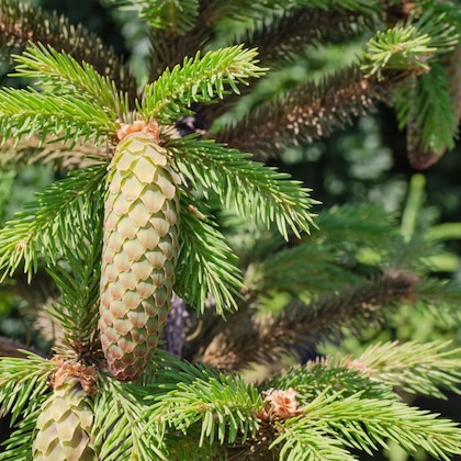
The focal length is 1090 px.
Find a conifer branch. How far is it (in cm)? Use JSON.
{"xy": [308, 323], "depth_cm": 60.9}
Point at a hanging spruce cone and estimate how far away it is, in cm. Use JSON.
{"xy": [136, 254], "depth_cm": 43.3}
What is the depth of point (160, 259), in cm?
43.5
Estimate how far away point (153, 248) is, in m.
0.43
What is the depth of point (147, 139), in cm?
45.1
